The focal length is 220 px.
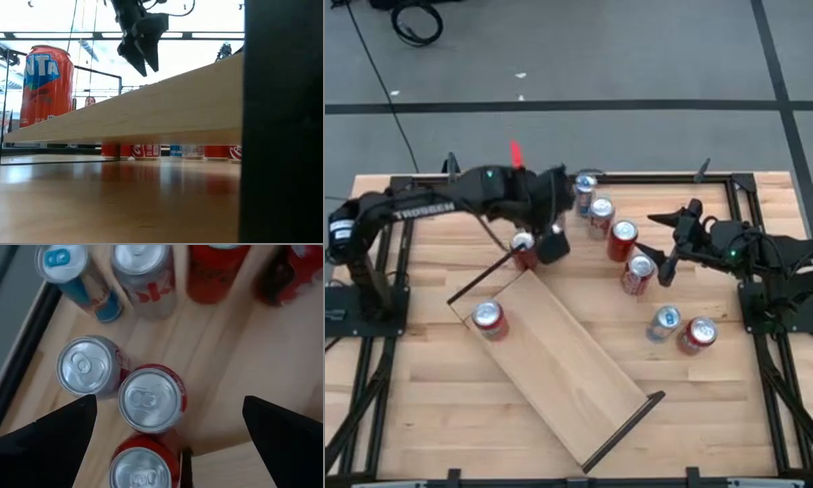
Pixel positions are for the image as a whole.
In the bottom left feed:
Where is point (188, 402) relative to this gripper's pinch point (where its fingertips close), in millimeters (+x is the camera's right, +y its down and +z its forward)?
(31, 29, 187)

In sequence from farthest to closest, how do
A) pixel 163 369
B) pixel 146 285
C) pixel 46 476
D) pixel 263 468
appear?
1. pixel 263 468
2. pixel 146 285
3. pixel 163 369
4. pixel 46 476

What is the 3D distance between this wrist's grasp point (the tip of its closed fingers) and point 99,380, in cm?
9.6

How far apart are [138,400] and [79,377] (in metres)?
0.056

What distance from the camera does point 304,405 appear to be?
0.930 ft

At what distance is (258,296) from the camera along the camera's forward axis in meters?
0.303

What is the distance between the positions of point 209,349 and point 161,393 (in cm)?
14.5

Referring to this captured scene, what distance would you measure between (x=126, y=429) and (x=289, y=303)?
0.279 m

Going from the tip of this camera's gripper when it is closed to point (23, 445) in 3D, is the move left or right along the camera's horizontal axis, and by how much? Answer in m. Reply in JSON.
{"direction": "left", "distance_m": 0.043}

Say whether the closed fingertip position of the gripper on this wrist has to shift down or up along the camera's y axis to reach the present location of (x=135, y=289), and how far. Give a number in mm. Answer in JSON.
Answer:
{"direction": "up", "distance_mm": 96}

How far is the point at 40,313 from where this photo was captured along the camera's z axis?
314 mm

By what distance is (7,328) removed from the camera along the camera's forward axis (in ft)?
1.071

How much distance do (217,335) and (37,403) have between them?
0.279 metres

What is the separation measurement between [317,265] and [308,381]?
0.148 metres

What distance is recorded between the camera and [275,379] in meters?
0.290

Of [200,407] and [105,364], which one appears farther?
[200,407]

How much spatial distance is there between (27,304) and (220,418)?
0.328 m

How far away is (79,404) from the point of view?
8.9 cm

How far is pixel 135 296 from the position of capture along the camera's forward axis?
0.769 ft

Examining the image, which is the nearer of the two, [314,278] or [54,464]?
[54,464]

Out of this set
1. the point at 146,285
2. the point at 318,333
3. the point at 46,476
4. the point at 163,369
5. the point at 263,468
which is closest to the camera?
the point at 46,476

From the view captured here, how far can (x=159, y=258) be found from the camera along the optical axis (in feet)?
0.646

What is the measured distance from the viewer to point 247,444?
0.245 m

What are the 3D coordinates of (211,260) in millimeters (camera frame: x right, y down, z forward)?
(46, -98, 204)

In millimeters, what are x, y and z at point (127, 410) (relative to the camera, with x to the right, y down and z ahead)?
(-29, 37, 181)

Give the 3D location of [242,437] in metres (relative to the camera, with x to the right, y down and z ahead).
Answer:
(0.105, 0.092, 0.287)
